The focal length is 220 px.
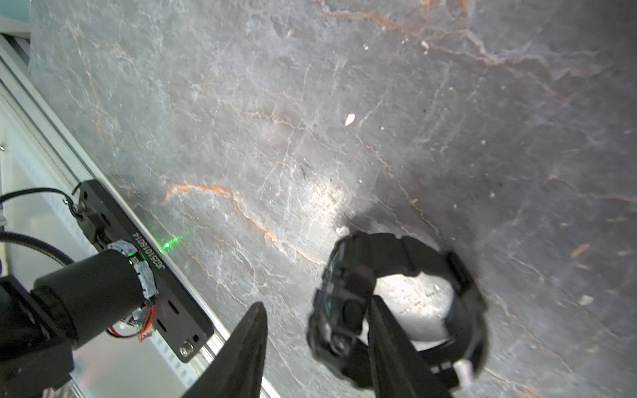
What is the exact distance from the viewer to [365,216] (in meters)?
0.128

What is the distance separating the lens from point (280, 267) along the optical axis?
0.162 meters

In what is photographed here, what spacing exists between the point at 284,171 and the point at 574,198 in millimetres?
135

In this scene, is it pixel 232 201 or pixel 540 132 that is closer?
pixel 540 132

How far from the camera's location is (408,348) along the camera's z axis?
7.1cm

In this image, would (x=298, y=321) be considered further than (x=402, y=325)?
Yes

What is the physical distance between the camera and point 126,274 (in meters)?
0.201

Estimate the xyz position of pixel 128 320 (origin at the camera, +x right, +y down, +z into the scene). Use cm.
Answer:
(-17.7, 11.4, 21.3)

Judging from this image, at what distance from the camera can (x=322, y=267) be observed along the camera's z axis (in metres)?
0.147

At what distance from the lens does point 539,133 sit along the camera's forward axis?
90 mm

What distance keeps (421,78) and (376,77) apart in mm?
20

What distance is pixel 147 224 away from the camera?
0.217 metres

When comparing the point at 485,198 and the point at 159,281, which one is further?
the point at 159,281

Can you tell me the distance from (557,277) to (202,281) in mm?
237

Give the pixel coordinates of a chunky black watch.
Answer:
(396, 251)

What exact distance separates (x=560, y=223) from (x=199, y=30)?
0.214 m

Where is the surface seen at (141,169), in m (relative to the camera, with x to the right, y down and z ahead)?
(-0.155, -0.020, 0.201)

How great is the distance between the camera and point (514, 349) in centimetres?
11.3
